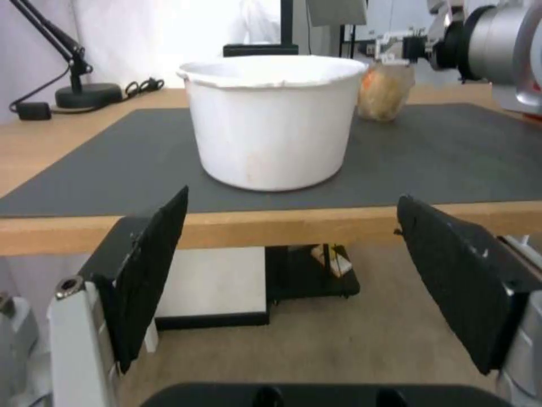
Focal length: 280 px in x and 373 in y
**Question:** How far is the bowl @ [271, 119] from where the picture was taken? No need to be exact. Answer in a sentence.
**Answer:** The depth is 27 centimetres.

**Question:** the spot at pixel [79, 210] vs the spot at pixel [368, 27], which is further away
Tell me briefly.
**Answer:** Looks like the spot at pixel [368, 27].

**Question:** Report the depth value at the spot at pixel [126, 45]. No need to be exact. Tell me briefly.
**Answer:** About 82 centimetres from the camera.

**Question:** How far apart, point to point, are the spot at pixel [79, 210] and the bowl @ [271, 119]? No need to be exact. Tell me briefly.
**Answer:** About 22 centimetres, straight-line.

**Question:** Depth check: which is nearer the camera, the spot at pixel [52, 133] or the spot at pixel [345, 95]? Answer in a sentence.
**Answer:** The spot at pixel [345, 95] is nearer the lens.

